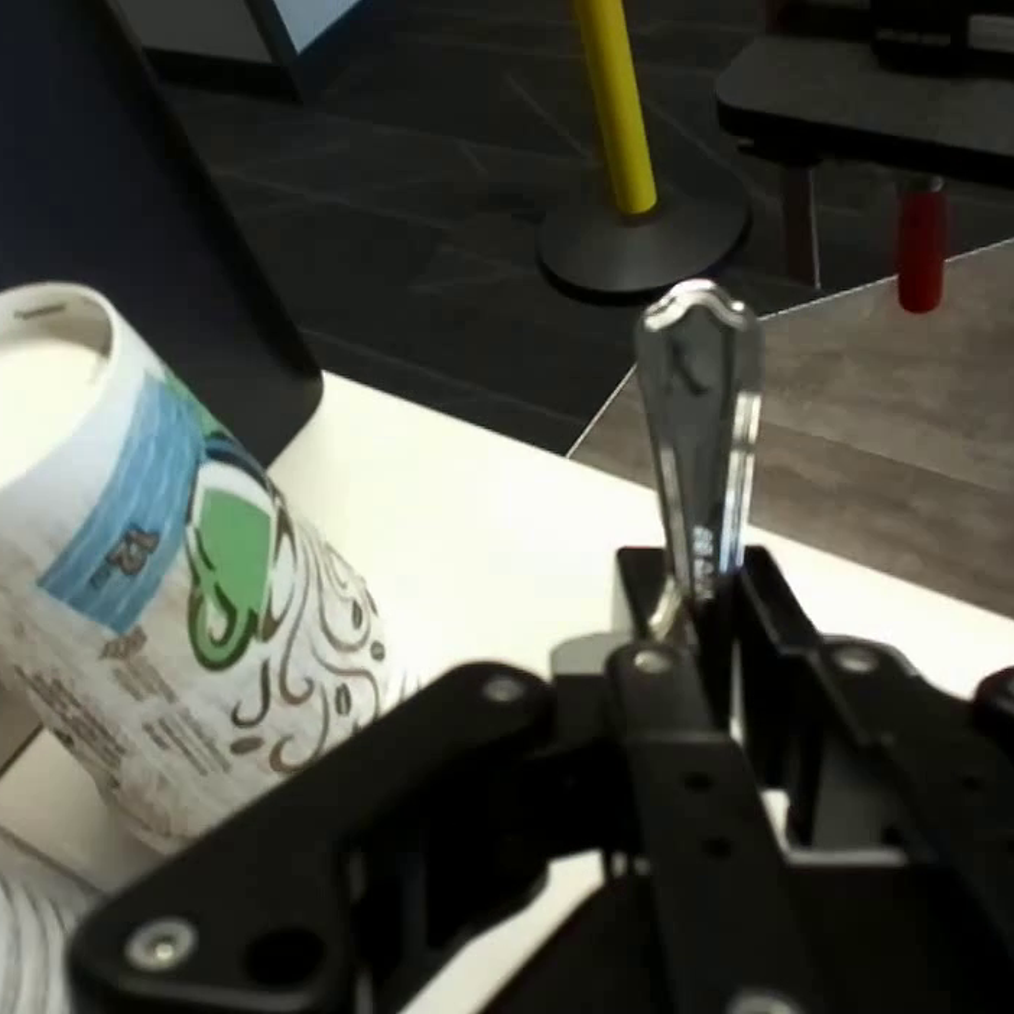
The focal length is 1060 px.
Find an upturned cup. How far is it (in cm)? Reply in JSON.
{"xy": [200, 553], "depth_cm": 20.7}
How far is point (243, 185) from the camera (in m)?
2.23
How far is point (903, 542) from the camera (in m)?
1.29
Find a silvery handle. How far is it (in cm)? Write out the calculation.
Position in the image: (701, 395)
Edges: (699, 279), (699, 607)
Apparent size = 607 - 279 = 328 px
Physical size ≈ 5.0 cm
Depth = focal length · physical size / apparent size = 1060 · 5.0 / 328 = 16.2 cm
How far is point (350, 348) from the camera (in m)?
1.80
